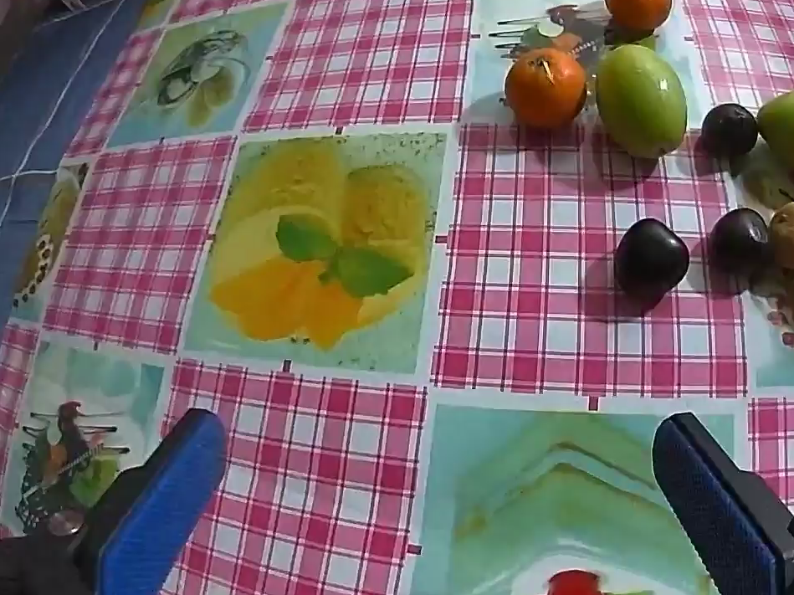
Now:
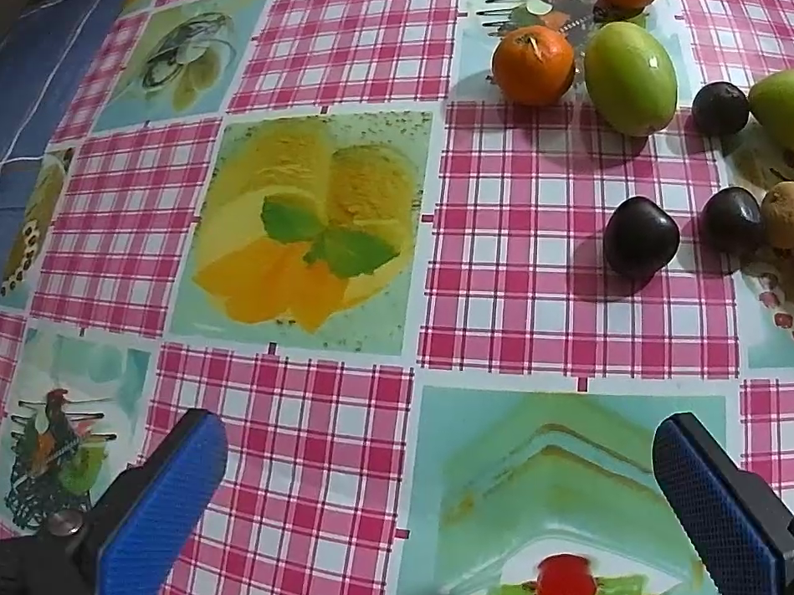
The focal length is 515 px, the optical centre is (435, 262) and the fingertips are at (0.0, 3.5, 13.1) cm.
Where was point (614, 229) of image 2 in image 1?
[625, 250]
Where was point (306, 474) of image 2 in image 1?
[320, 489]
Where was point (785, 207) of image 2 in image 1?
[792, 228]
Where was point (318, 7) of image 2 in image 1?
[332, 27]
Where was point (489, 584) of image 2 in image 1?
out of view
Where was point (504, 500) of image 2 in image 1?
[515, 516]
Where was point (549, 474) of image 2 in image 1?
[560, 491]
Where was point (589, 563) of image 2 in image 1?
[598, 579]
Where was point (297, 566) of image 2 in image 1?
[309, 580]
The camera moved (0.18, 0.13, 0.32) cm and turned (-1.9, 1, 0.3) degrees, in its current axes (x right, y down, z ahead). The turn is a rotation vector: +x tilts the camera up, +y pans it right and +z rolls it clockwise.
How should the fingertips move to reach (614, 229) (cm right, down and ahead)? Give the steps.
Match in image 1: (625, 250)
Lens distortion: small
Corrected for the turn = (625, 250) rotated by (1.9, -1, -0.3) degrees = (615, 232)
Disparity in y = 232 - 229 = 3 px, too small to triangulate
Depth by eye ≈ 17.8 cm
Right of the camera ≈ 6.5 cm
Down from the camera ≈ -1.2 cm
Offset = (right, down, depth) - fingertips = (6.5, -1.2, 17.8) - (0.0, 3.5, 13.1) = (6.5, -4.7, 4.7) cm
Between the fingers? no
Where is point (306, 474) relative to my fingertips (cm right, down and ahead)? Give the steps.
Match in image 1: (320, 489)
Lens distortion: too large to triangulate
Depth by eye ≈ 17.8 cm
Right of the camera ≈ -4.9 cm
Down from the camera ≈ 8.0 cm
Offset = (right, down, depth) - fingertips = (-4.9, 8.0, 17.8) - (0.0, 3.5, 13.1) = (-4.9, 4.5, 4.7) cm
Between the fingers? no
